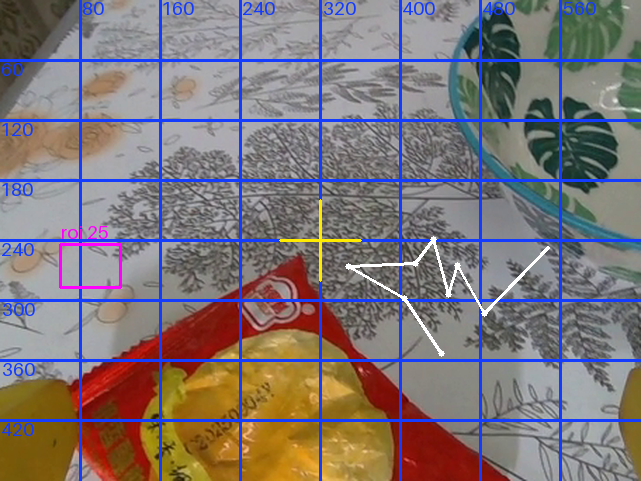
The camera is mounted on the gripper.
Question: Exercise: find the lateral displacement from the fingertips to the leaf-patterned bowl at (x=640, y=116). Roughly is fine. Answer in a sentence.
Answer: The side-to-side move that centers the gripper on the leaf-patterned bowl at (x=640, y=116) is 107 mm right.

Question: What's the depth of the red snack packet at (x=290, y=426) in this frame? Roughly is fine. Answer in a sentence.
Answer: The red snack packet at (x=290, y=426) lies at roughly 136 mm from the camera.

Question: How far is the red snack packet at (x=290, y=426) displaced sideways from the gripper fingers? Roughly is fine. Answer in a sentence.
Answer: To be in line with the red snack packet at (x=290, y=426), the fingertips should slide 13 mm left.

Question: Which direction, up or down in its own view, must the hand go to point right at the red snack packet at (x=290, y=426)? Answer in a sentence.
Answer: Pointing the TCP at the red snack packet at (x=290, y=426) means moving it in the image down.

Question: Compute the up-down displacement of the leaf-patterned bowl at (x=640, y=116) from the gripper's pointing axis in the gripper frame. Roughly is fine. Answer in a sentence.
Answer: Looking through the wrist camera, the vertical separation between the gripper's forward line and the leaf-patterned bowl at (x=640, y=116) is 14 mm up.

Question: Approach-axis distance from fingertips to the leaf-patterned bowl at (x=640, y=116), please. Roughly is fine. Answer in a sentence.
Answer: Looking down the gripper's axis, the fingertips are behind the leaf-patterned bowl at (x=640, y=116) by 120 mm.

